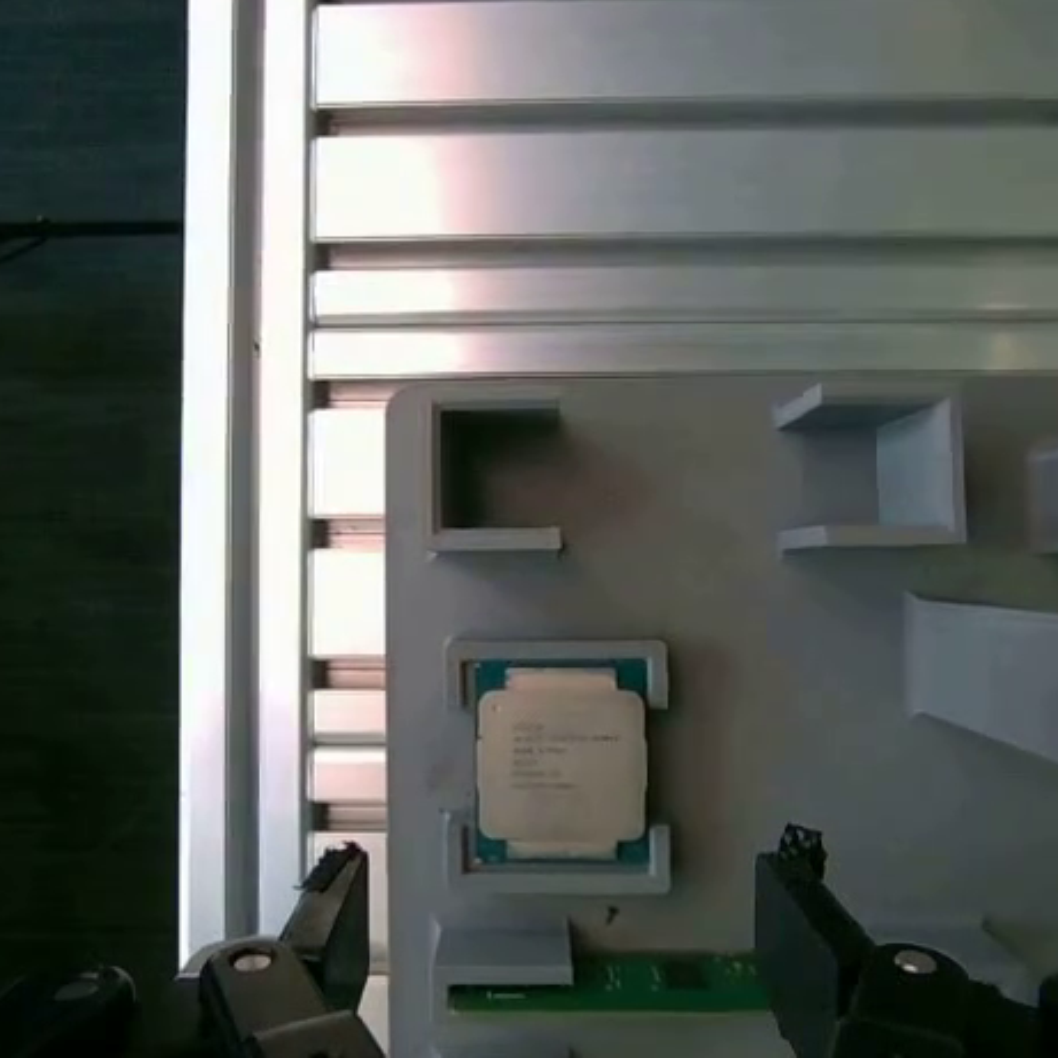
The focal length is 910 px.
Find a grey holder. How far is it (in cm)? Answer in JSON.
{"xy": [880, 444], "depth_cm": 24.4}
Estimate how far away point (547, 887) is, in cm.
23.4
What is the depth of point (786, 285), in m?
0.258
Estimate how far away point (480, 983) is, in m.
0.224
